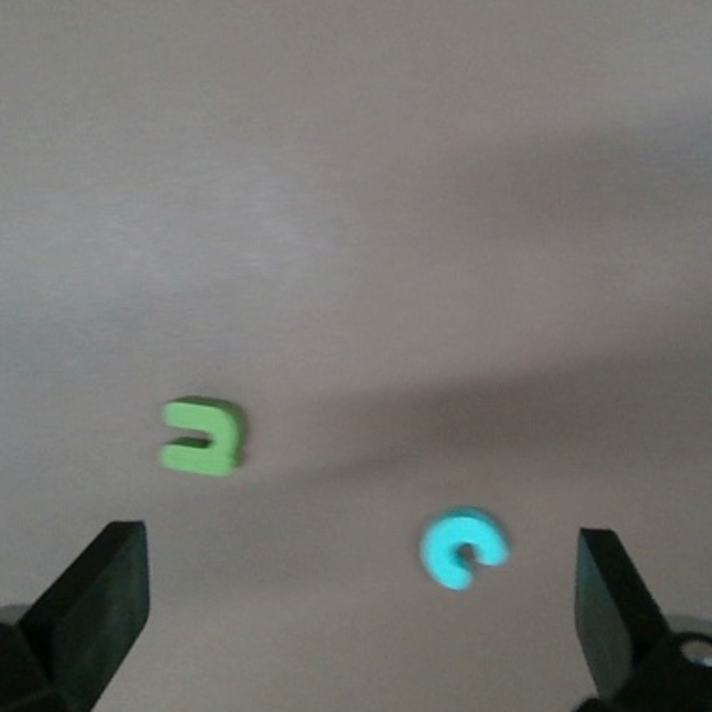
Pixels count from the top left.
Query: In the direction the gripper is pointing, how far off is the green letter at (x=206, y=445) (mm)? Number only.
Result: 85
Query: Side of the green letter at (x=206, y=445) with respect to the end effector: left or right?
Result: left
